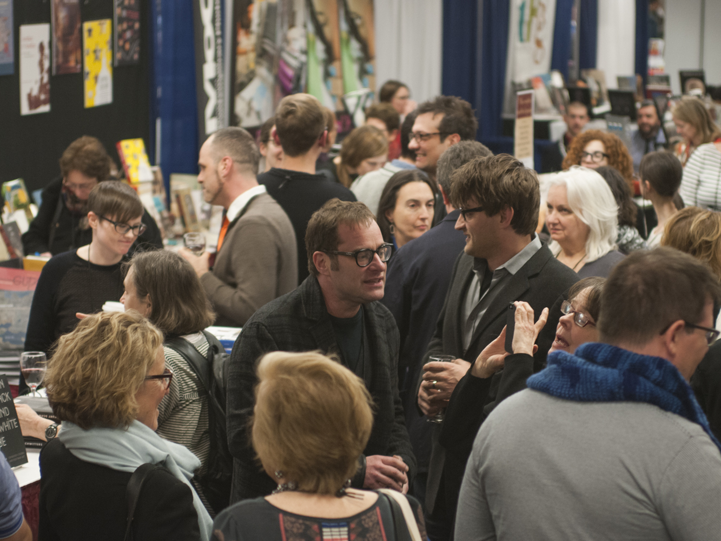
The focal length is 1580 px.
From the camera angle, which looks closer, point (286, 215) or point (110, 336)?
point (110, 336)

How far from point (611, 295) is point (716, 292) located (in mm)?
193

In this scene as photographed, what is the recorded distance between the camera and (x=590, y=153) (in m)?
10.5

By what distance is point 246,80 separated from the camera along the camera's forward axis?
44.5 feet

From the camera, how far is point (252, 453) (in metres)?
4.43

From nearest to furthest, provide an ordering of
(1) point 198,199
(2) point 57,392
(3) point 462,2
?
(2) point 57,392, (1) point 198,199, (3) point 462,2

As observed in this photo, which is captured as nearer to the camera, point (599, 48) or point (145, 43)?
point (145, 43)

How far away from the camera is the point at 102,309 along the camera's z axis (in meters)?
6.53

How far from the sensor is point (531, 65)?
2236cm

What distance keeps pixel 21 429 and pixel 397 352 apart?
1285 millimetres

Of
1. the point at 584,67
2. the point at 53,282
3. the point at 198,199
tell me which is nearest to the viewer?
the point at 53,282

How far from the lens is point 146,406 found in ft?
12.9

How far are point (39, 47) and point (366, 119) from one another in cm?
407

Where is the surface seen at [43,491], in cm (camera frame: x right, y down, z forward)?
(-75, 52, 375)

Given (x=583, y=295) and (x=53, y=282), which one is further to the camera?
(x=53, y=282)

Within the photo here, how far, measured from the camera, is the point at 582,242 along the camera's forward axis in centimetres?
661

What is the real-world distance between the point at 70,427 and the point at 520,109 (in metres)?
7.70

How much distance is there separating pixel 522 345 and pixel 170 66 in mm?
8237

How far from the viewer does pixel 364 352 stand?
4.76 m

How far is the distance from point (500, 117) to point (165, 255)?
1591 centimetres

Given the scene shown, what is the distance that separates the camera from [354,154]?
10.9m

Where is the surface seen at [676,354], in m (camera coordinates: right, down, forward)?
(0.55, 0.15, 2.77)

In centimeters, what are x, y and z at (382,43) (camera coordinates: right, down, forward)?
(25, -259, 1803)
